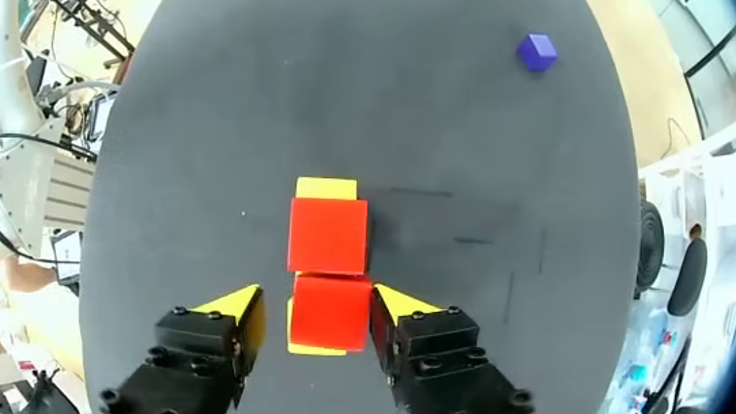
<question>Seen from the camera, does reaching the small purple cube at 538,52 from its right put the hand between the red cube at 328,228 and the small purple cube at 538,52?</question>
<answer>no</answer>
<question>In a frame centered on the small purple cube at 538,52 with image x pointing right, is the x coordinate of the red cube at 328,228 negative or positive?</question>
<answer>negative</answer>
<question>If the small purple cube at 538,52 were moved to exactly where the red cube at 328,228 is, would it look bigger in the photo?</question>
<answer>yes</answer>
